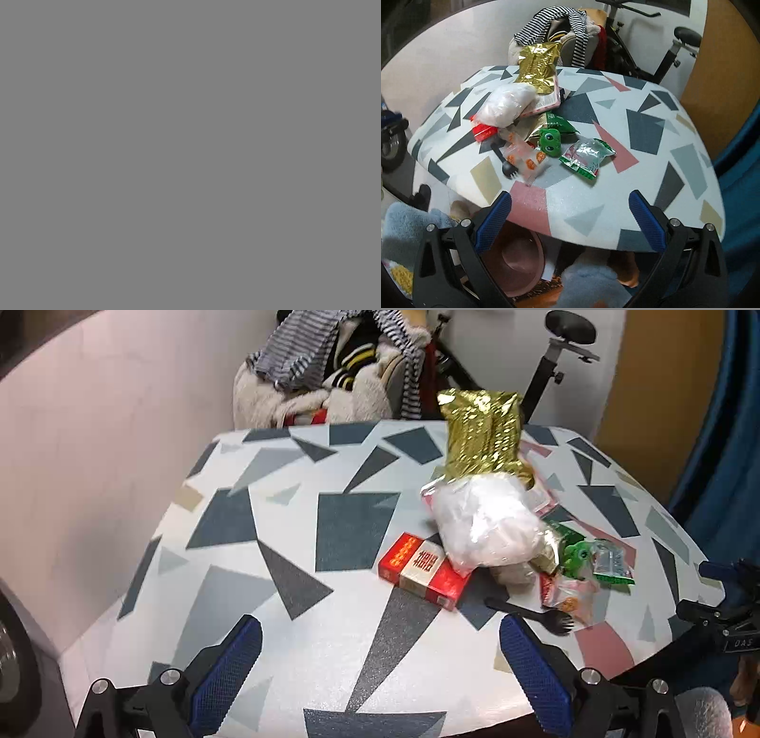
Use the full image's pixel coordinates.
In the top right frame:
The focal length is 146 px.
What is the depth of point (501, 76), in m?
0.505
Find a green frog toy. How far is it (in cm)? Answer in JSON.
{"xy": [548, 141], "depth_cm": 24.2}
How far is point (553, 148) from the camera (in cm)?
24.7
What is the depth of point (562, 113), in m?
0.338
